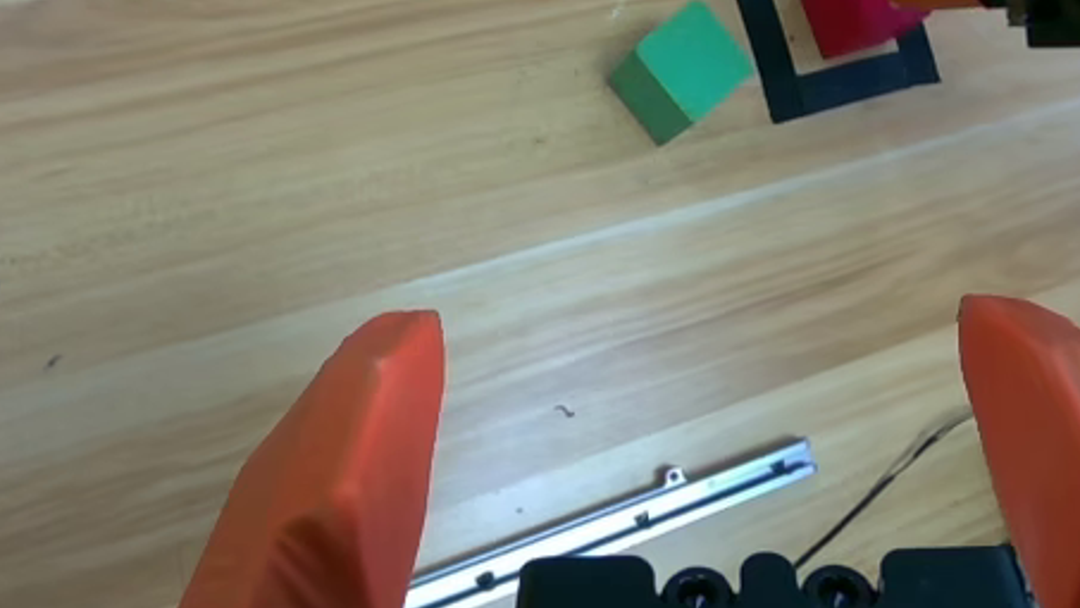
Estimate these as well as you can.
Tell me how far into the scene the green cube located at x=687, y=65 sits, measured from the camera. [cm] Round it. 39cm
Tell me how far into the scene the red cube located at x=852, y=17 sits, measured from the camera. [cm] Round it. 43cm
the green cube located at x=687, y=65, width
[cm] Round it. 5cm
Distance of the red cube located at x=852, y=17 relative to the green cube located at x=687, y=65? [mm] 93mm
